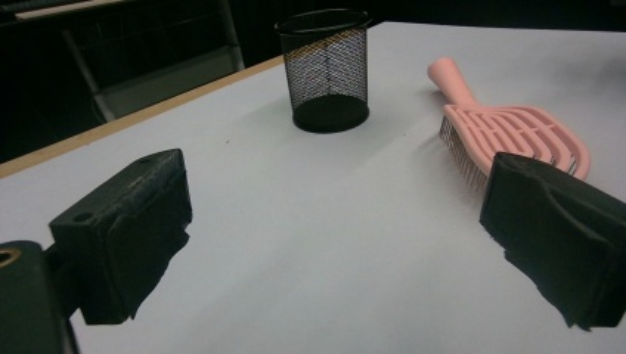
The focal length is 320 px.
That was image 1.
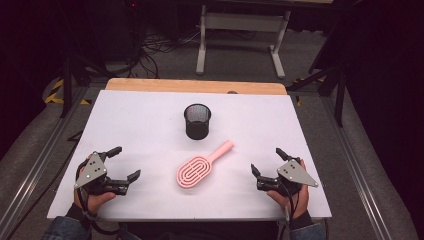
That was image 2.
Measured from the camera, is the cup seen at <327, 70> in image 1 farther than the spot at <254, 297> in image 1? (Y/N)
Y.
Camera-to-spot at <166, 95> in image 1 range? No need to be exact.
That's 169 centimeters.
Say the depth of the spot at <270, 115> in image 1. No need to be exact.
The spot at <270, 115> in image 1 sits about 37 centimeters away.
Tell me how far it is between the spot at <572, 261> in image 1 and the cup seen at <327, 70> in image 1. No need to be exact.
approx 25 centimeters
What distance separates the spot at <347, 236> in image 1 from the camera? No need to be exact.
Maybe 21 centimeters.
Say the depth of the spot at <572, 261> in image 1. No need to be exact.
About 6 centimeters from the camera.
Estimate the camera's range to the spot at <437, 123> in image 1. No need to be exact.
32 centimeters or so.
